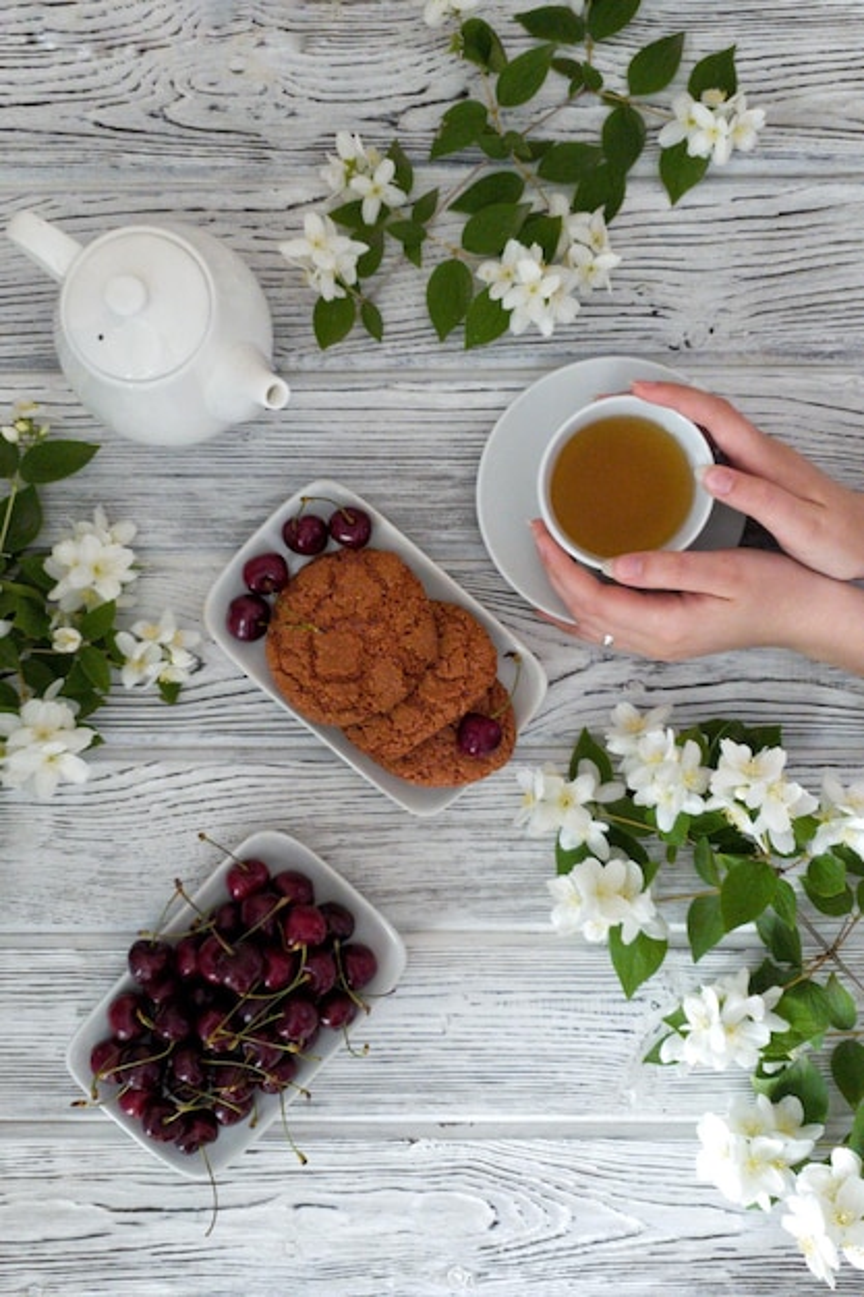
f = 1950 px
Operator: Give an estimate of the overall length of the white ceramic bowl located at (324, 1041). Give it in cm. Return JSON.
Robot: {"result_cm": 18.2}
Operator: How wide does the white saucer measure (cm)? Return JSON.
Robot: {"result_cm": 14.3}
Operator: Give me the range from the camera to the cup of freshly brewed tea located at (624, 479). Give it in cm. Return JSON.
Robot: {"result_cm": 102.0}
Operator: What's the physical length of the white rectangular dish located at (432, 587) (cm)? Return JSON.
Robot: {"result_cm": 18.0}
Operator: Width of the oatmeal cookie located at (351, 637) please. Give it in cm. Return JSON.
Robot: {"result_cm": 8.5}
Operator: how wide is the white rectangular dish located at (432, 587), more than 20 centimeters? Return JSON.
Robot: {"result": false}
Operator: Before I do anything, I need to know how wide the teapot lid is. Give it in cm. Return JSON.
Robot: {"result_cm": 7.6}
